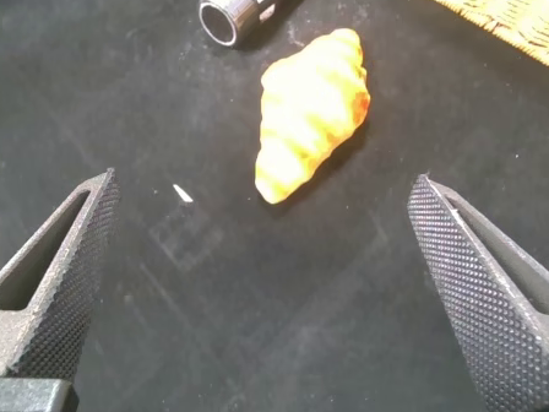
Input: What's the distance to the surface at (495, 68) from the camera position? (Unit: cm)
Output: It's about 33.0 centimeters away.
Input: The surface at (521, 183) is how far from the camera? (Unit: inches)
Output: Depth: 11.9 inches.
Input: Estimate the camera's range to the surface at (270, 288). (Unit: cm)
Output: I'd say 30.0 centimeters.
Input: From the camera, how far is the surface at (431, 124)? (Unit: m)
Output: It's about 0.323 meters away.
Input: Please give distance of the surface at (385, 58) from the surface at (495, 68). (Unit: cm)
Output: Roughly 8.4 centimeters in a straight line.
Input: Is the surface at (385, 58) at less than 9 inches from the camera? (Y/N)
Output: N
